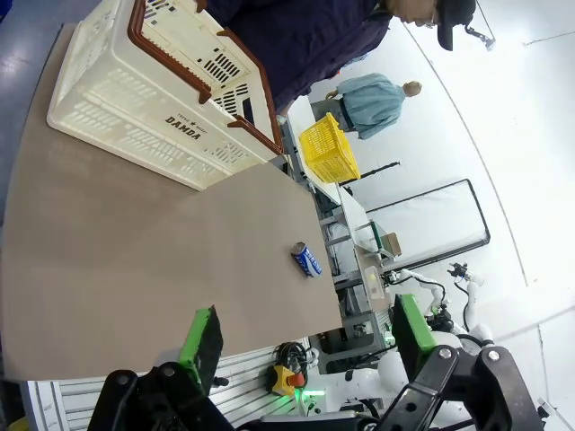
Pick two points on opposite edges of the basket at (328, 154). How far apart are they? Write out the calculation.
Real size ≈ 37.2 cm
Edges: (313, 124), (341, 181)
Size in pixels = √((341 − 313)² + (181 − 124)²) = 64 px
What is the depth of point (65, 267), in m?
0.351
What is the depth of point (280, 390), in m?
0.881
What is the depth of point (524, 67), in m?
3.735
